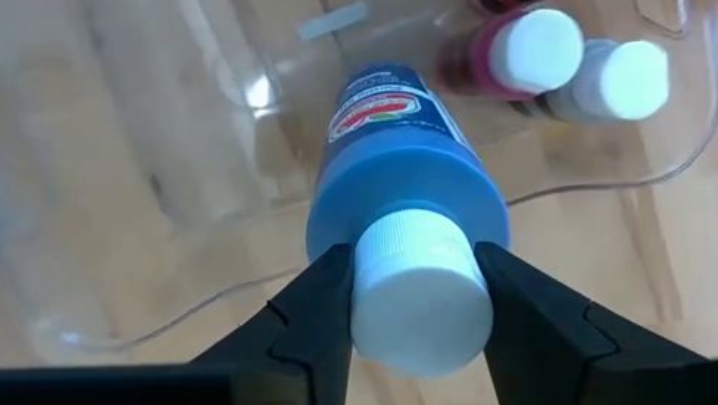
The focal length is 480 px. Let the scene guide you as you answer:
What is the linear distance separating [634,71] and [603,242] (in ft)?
0.491

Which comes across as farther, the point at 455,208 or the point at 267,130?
the point at 267,130

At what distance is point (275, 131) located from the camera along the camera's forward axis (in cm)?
26.3

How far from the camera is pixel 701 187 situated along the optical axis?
10.89 inches

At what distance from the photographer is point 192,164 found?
0.265 m

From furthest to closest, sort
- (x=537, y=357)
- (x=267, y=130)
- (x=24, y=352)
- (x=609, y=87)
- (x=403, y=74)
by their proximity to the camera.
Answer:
1. (x=24, y=352)
2. (x=267, y=130)
3. (x=403, y=74)
4. (x=609, y=87)
5. (x=537, y=357)

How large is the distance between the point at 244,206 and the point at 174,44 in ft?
0.306

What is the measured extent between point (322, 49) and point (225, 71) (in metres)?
0.053

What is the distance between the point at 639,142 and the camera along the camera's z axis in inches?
10.62

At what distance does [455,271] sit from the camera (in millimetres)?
84

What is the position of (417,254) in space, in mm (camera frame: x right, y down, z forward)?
(11, 9, 87)

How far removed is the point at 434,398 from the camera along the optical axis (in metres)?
0.300

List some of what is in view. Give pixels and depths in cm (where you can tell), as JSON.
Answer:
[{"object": "upright blue bottle", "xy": [403, 167], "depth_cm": 10.6}, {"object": "tray", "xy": [676, 100]}]

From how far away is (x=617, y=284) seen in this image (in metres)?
0.288

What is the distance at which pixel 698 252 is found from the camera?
28.5cm

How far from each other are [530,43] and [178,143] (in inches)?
7.43

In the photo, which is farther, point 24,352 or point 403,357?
point 24,352

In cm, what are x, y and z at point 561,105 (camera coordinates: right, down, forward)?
(8.2, -3.9, 18.8)
